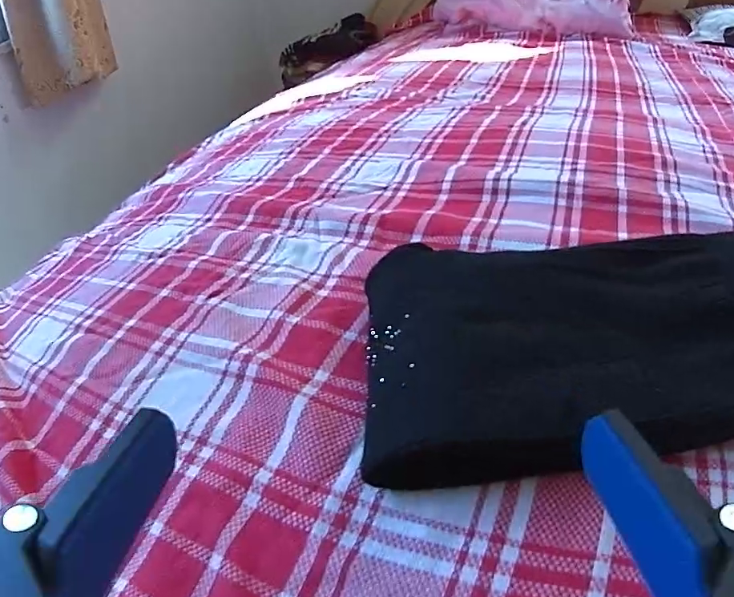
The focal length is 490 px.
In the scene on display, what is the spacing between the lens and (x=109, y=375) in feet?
1.02

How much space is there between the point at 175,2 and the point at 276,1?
0.56 metres

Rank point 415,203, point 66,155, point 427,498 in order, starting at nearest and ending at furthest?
point 427,498 → point 415,203 → point 66,155

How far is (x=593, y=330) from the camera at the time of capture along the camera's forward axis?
0.25m

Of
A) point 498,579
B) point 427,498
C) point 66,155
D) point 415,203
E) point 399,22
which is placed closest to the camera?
point 498,579

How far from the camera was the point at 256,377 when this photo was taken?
0.29 m

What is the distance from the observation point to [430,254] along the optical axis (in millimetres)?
321

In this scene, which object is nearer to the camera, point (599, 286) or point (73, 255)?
point (599, 286)

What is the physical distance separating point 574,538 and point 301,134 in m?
0.59

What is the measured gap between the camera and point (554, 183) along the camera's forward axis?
420mm

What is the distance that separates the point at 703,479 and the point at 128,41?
5.625 ft

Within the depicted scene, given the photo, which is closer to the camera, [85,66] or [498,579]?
[498,579]

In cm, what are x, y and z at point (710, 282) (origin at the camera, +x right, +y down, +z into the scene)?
(20.7, -0.7, 24.4)

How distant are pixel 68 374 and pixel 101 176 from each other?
1245mm

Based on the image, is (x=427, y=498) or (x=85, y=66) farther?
(x=85, y=66)

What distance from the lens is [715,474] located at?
0.619 ft

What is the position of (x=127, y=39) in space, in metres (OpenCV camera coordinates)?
(-0.783, -0.823, 1.288)

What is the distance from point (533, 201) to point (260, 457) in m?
0.32

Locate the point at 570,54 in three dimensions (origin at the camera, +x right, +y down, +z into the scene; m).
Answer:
(0.433, -0.516, 0.889)

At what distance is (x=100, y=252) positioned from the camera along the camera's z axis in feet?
1.54

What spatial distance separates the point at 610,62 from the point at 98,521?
1060mm

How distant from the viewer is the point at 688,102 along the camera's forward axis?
2.032 ft

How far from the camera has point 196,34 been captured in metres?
1.55
